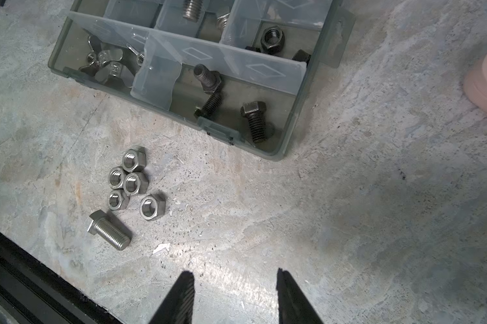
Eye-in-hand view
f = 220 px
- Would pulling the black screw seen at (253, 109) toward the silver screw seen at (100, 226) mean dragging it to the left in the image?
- yes
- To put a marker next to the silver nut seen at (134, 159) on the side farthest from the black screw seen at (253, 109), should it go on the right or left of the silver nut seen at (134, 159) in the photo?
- left
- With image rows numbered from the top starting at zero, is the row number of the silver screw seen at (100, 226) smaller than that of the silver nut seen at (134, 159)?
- no
